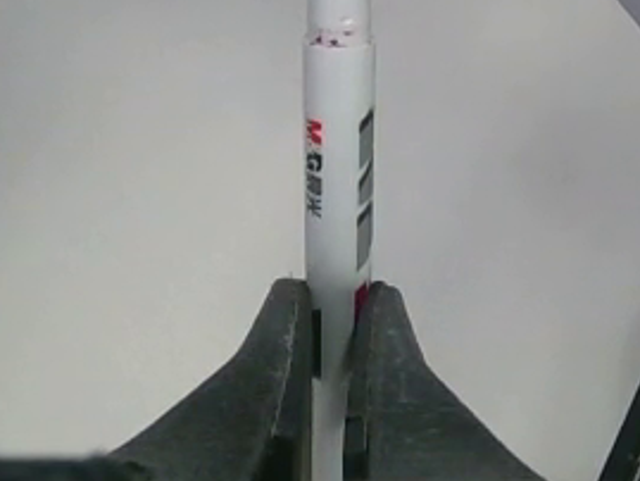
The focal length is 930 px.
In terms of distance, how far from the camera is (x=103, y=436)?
1.081ft

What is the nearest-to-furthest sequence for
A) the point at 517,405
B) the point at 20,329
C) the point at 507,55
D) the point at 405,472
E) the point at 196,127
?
the point at 405,472 → the point at 20,329 → the point at 196,127 → the point at 517,405 → the point at 507,55

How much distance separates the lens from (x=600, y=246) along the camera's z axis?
0.501 metres

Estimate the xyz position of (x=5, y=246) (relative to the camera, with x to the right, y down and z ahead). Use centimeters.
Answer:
(-10.8, 0.2, 33.1)

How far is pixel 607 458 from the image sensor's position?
45.7cm

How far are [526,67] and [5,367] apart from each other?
32.3 cm

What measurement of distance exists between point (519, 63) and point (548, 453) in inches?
8.32

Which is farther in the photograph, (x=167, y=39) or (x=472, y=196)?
(x=472, y=196)

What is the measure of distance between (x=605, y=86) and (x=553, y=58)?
1.70 inches

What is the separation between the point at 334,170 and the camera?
5.12 inches

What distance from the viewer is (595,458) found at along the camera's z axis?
1.484 feet

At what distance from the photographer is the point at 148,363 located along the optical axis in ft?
1.135

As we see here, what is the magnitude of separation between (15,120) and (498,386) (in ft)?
0.787

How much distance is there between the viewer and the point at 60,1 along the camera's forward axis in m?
0.370

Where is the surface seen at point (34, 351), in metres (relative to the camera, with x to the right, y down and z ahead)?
(-0.096, 0.037, 0.325)

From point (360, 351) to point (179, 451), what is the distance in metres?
0.034

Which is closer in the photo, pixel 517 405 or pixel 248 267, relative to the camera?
pixel 248 267

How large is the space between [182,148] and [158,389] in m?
0.097

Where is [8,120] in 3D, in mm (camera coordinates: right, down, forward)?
(-113, -44, 344)

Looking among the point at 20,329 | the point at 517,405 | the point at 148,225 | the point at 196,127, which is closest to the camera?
the point at 20,329

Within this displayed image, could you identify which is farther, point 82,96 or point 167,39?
point 167,39

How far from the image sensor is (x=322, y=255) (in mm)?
136

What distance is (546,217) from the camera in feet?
1.587
